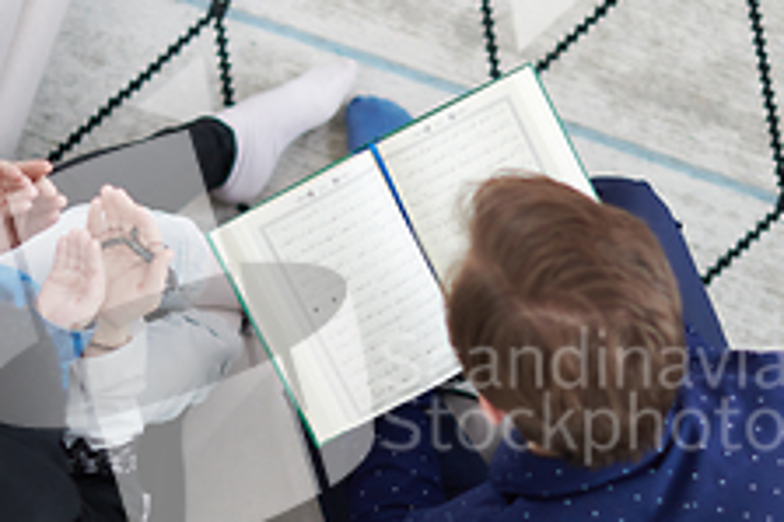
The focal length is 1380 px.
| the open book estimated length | 0.46 m. |
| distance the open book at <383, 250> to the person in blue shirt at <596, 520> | 0.45 m. |
